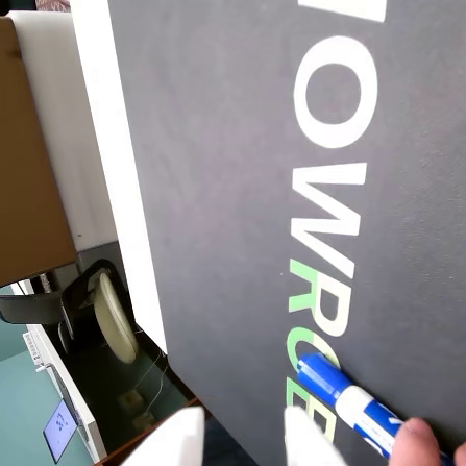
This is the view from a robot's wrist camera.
1. 0.7 centimetres of clearance, enough for the blue cap? Reply YES or NO.
NO
2. What depth would a depth sensor at the camera report for the brown cardboard box (cm)? Just the number.
63.1
3. How far is the brown cardboard box @ column 0, row 229 from the blue cap @ column 320, row 375 (cm)? Just the number.
66.8
4. Roughly how long would you say the blue cap is (cm)? Just the number.
2.8
